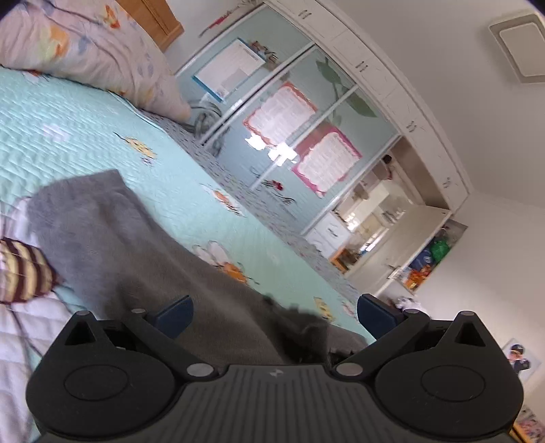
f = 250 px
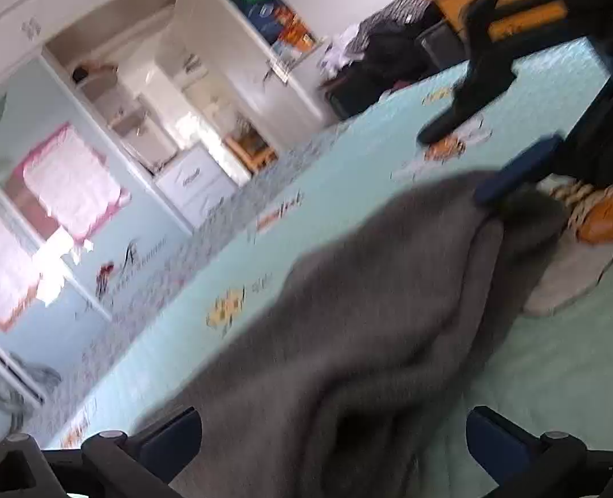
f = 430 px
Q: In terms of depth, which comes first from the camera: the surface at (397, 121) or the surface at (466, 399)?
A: surface at (466, 399)
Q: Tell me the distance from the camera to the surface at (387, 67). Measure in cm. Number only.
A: 188
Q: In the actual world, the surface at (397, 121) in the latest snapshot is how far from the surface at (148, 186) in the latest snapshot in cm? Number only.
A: 194
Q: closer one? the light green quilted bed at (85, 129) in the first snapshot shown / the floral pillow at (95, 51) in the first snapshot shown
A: light green quilted bed
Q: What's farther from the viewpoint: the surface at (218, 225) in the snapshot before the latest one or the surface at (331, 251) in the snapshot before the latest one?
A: surface at (331, 251) in the snapshot before the latest one
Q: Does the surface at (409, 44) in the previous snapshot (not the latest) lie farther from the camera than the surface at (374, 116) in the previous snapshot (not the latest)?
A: no
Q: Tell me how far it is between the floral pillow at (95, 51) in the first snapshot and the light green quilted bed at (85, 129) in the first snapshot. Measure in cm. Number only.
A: 32
